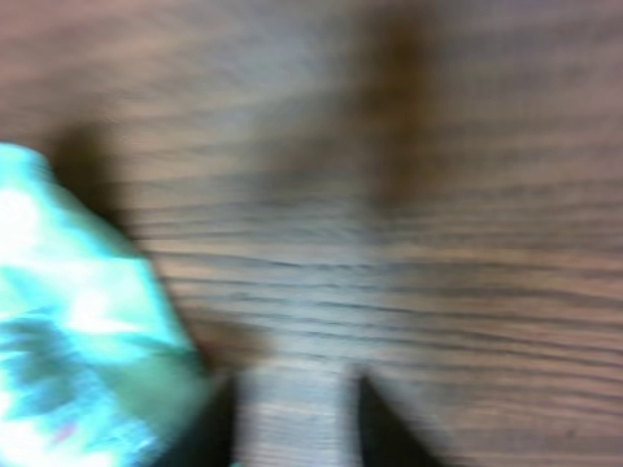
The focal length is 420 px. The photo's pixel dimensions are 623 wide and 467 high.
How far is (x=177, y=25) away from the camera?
100 mm

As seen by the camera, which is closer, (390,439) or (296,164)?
(390,439)

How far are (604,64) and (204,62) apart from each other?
0.304 feet

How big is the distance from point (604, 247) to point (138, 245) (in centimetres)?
13.3

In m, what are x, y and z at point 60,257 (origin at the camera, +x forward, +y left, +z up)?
(0.113, 0.069, -0.007)

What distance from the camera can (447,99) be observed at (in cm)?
10.2

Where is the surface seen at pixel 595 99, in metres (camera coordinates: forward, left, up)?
(0.099, -0.066, 0.031)

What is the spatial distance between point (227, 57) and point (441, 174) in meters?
0.06

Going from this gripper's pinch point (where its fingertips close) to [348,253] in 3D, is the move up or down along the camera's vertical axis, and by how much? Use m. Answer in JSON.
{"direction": "up", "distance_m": 0.029}

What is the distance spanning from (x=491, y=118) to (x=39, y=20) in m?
0.12

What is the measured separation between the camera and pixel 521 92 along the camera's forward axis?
10.0 centimetres

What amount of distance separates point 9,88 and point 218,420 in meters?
0.10

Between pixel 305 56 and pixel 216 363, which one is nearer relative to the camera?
pixel 305 56

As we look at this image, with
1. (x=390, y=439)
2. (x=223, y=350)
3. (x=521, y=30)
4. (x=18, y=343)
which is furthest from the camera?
(x=223, y=350)

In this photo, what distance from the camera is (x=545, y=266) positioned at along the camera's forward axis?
0.12 m

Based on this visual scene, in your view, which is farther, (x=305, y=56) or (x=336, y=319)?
(x=336, y=319)

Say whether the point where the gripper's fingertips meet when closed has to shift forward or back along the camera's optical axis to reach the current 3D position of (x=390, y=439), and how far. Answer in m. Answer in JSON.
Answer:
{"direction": "back", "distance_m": 0.030}

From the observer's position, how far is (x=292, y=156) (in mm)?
112

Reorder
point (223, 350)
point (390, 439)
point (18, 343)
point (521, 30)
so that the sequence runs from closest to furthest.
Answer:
point (390, 439), point (521, 30), point (18, 343), point (223, 350)

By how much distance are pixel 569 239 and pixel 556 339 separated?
34 mm

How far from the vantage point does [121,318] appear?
12.4cm

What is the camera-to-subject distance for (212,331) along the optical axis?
0.464 ft

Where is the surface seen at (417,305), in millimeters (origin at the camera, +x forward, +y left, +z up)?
(129, -32, -22)

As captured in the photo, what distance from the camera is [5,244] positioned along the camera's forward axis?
11.0cm

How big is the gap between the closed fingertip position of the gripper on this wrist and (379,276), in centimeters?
4.5

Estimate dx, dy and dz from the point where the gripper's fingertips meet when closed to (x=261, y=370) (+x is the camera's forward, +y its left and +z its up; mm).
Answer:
(53, 14, -14)

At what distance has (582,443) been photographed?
148 mm
